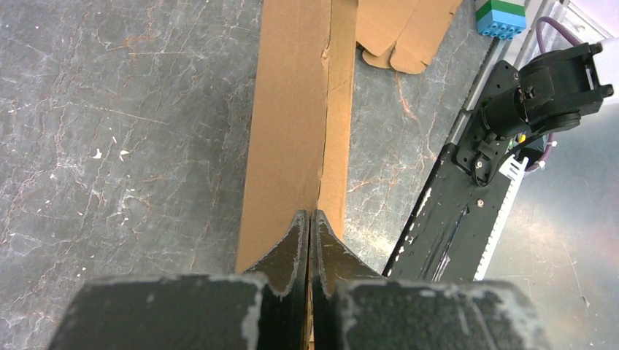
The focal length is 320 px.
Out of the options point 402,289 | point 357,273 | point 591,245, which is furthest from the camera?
point 591,245

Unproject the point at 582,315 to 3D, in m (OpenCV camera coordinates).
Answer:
(0.394, 0.206, 0.461)

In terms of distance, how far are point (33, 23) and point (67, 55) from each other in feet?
0.15

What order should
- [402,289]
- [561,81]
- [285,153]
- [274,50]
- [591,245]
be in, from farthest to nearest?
1. [591,245]
2. [561,81]
3. [274,50]
4. [285,153]
5. [402,289]

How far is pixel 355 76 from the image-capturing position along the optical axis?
0.43 m

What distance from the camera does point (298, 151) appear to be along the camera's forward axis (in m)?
0.17

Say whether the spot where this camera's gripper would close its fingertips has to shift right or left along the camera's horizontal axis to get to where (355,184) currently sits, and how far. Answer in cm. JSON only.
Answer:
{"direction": "right", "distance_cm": 5.5}

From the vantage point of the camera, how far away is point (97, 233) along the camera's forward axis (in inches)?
12.73

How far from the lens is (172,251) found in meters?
0.34

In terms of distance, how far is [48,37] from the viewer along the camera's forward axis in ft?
1.12

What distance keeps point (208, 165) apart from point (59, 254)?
16.9cm

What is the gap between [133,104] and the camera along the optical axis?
352mm

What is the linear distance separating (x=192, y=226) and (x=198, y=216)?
0.01 metres

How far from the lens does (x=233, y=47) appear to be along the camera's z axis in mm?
392

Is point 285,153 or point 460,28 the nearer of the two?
point 285,153

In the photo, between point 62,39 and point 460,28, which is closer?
point 62,39

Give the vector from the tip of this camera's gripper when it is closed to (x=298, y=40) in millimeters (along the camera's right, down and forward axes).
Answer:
(-8, -101, 41)

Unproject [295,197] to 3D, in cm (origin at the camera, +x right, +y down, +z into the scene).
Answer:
(-1.0, 1.2, 16.9)

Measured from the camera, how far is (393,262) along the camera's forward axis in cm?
40.1

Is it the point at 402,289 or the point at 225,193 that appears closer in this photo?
the point at 402,289

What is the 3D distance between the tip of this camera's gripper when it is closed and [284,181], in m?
0.04

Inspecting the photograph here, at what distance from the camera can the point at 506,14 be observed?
0.48 m

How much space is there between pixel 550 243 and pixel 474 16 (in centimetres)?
37.3

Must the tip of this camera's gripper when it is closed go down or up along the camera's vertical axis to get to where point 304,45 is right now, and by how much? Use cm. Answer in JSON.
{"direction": "up", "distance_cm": 9.6}

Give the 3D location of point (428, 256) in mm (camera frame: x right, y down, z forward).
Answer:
(149, 106, 413)

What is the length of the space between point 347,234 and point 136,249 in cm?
23.6

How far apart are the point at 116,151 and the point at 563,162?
0.63 meters
